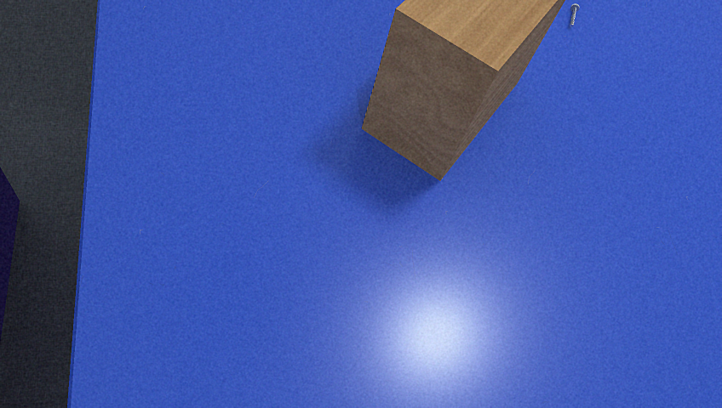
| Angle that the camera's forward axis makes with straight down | 34° |
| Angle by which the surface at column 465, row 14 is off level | 0° |
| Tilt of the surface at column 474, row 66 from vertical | 0° |
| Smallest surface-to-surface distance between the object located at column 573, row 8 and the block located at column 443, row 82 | 9.0 cm |
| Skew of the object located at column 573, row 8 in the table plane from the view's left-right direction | 71° |
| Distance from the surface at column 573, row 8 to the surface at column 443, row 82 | 24.0 cm |
